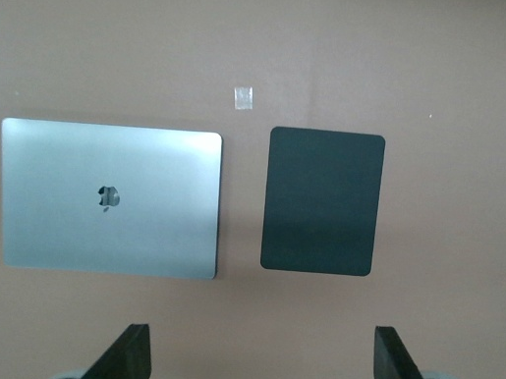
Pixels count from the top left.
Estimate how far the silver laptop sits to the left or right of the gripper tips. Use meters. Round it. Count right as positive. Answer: -0.25
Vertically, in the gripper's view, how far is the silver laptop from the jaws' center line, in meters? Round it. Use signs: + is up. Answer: 0.02
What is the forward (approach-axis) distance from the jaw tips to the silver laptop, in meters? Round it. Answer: 0.37
